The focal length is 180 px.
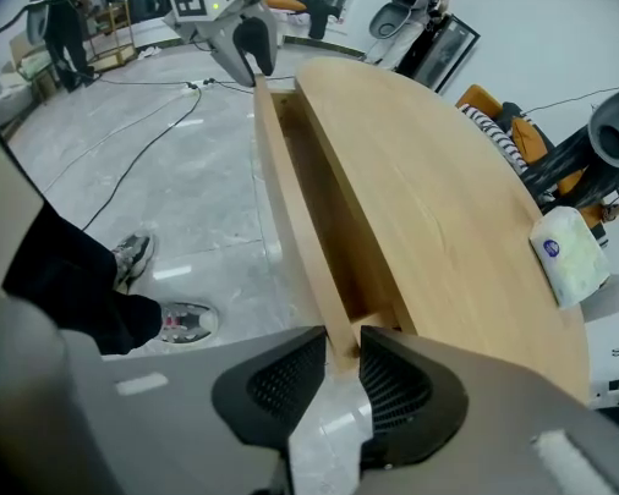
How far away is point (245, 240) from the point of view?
567 millimetres

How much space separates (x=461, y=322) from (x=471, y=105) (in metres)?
1.837

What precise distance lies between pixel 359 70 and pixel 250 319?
2.062 ft

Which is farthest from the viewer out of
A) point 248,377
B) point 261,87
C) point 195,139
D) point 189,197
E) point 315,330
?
point 195,139

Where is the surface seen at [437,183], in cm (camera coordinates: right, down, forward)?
(12.4, -6.3, 14.9)

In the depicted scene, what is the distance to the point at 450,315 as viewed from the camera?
0.097 m

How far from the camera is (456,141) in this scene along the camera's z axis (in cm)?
21.4

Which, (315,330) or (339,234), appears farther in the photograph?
(339,234)

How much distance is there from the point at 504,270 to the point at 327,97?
0.273 metres

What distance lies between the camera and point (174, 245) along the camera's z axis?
528 mm

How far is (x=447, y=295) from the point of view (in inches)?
4.05

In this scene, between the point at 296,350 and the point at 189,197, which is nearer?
the point at 296,350

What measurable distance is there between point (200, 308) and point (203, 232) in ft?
0.770

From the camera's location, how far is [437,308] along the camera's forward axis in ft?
0.322

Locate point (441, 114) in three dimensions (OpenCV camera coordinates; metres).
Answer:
(0.251, -0.266, 0.255)

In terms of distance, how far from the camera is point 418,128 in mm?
193

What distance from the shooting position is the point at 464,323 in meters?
0.096
